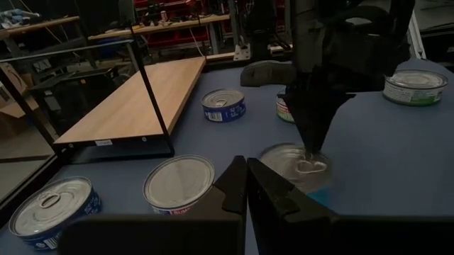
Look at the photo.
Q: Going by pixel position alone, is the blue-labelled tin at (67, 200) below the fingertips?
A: yes
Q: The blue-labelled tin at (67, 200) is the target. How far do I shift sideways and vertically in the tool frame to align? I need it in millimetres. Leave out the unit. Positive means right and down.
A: -204, 118
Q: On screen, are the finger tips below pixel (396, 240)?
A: no
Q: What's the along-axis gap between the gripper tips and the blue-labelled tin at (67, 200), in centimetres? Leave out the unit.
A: 13.0
